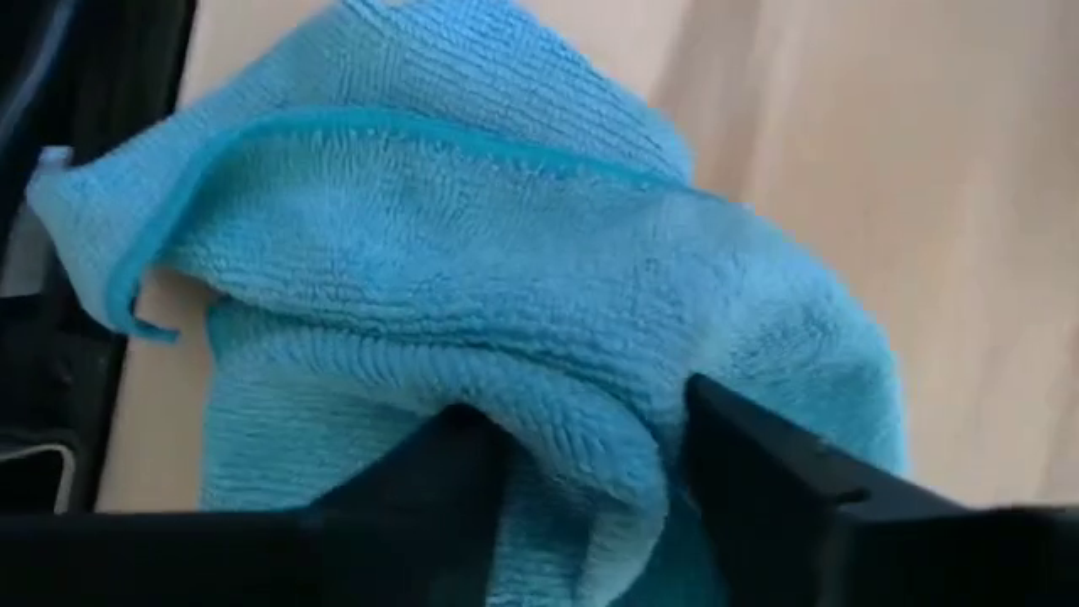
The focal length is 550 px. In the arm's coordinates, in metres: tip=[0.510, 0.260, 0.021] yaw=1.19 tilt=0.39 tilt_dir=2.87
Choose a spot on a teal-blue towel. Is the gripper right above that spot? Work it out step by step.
Teal-blue towel: pixel (504, 253)
Going straight down, the gripper lands at: (602, 397)
Error right in the picture ≈ -0.018 m
Error up in the picture ≈ 0.026 m
Picture right, in the arm's axes = (cos(yaw), sin(yaw)) = (cos(1.19), sin(1.19)) = (0.372, 0.928)
Picture up, in the arm's axes = (-sin(yaw), cos(yaw)) = (-0.928, 0.372)
Move = error right × picture right + error up × picture up = -0.018 × (0.372, 0.928) + 0.026 × (-0.928, 0.372) = (-0.031, -0.007) m
Target = tip + move = (0.510, 0.260) + (-0.031, -0.007) = (0.479, 0.253) m
Length of the move = √((-0.031)² + (-0.007)²) = 0.032 m
Lined up (within 0.02 m)? 0.032 ≥ 0.02, so no
